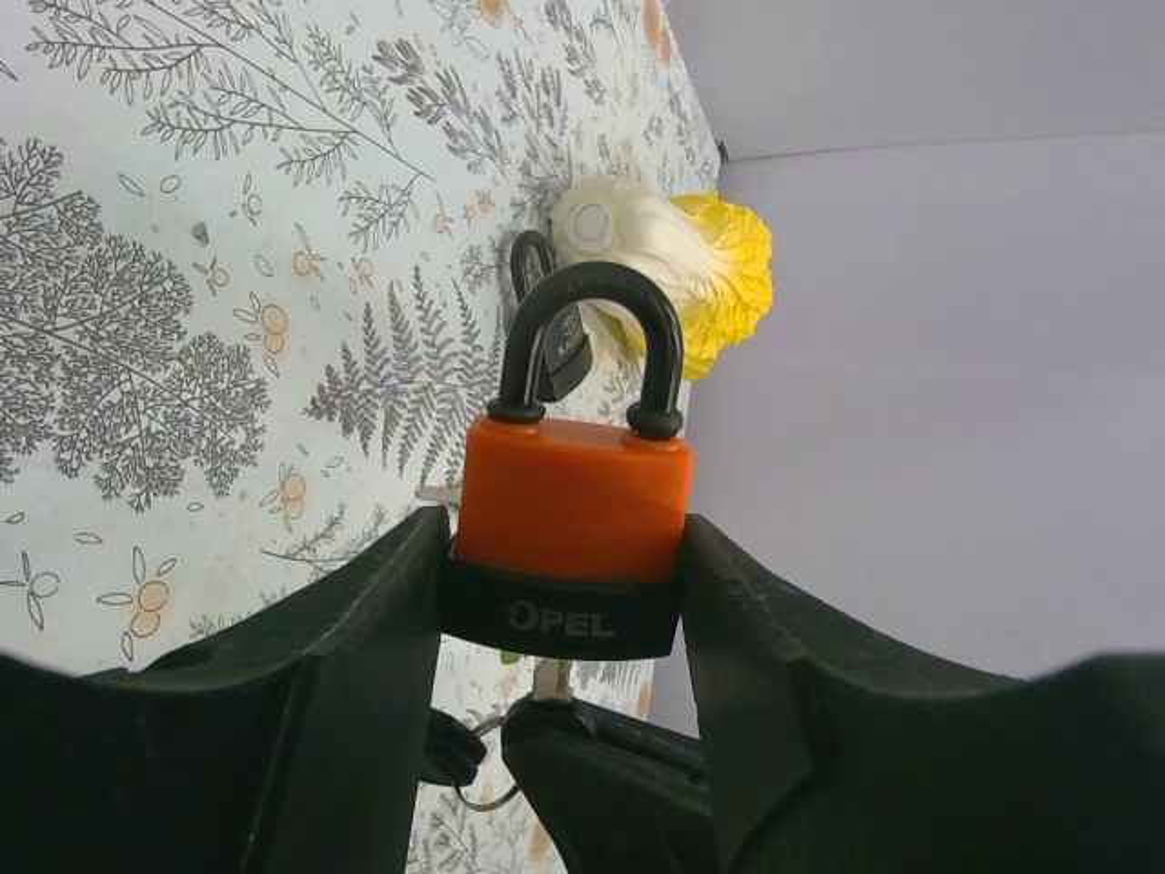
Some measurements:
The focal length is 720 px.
the black padlock seen at [568, 359] is the destination; in depth from the camera, the small key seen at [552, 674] goes farther
Vertical direction of the small key from the black padlock seen at [568, 359] in the frame: down
Sliding the orange OPEL padlock seen at [559, 569] over to the black padlock seen at [568, 359] would move it in the image in this vertical direction: up.
Distance to the camera of the black padlock seen at [568, 359], compared with the orange OPEL padlock seen at [559, 569]: farther.
